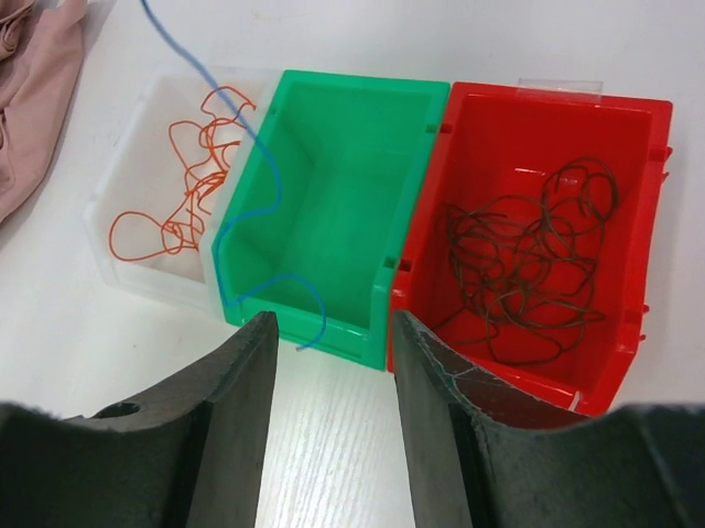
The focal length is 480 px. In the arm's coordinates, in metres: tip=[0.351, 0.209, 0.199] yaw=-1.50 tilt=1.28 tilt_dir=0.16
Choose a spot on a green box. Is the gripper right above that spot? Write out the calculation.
Green box: pixel (347, 132)
Going straight down, the gripper lands at: (417, 389)
Gap right in the image ~ -0.037 m
Gap up in the image ~ 0.190 m
Image right, in the arm's axes = (cos(yaw), sin(yaw)) = (cos(-1.50), sin(-1.50)) = (0.071, -0.997)
Image up, in the arm's axes = (-sin(yaw), cos(yaw)) = (0.997, 0.071)
Move = gap right * image right + gap up * image up = -0.037 * (0.071, -0.997) + 0.190 * (0.997, 0.071) = (0.187, 0.050) m
Goal = tip + move = (0.351, 0.209) + (0.187, 0.050) = (0.538, 0.259) m
Distance to move = sqrt(0.187**2 + 0.050**2) = 0.194 m
Lined up (within 0.02 m)? 0.194 >= 0.02, so no
